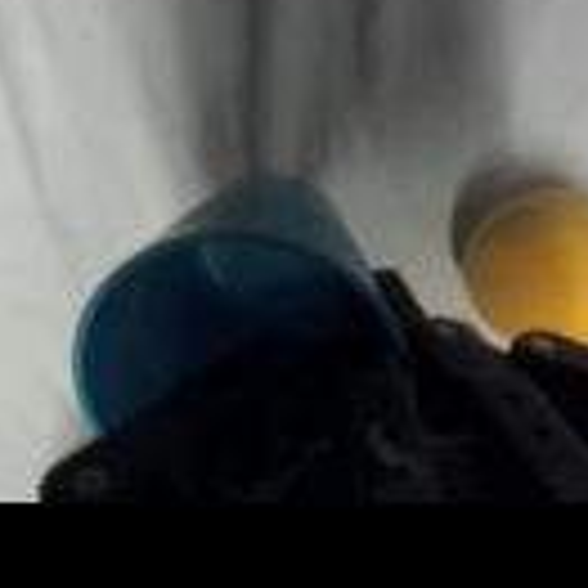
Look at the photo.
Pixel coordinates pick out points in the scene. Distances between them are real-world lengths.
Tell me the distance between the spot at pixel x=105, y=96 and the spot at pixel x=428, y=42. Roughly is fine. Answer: ~141 mm
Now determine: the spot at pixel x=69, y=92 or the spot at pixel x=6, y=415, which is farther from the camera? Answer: the spot at pixel x=6, y=415
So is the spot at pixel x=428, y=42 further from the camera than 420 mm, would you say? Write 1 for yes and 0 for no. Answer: 0
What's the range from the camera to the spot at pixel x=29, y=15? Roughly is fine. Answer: ~214 mm
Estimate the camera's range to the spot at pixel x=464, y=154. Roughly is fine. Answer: ~239 mm
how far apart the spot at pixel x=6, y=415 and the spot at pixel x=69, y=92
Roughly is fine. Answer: ~178 mm
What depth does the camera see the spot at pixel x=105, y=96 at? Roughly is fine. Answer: ~228 mm
